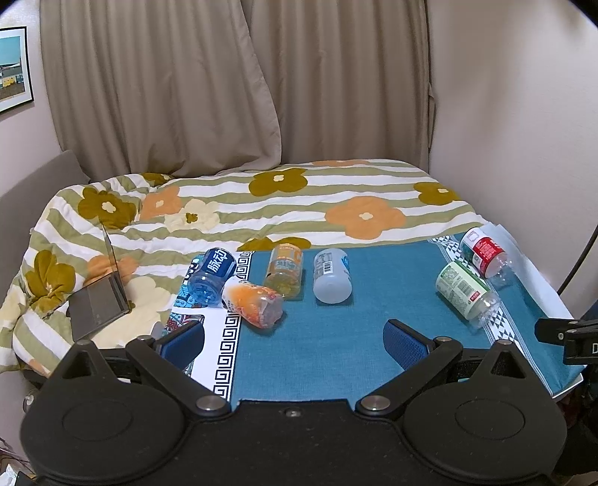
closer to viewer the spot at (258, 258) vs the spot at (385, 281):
the spot at (385, 281)
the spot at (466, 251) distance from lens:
47.4 cm
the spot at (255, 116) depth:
123.9 cm
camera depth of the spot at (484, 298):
34.1 cm
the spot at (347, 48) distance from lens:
112.4 cm
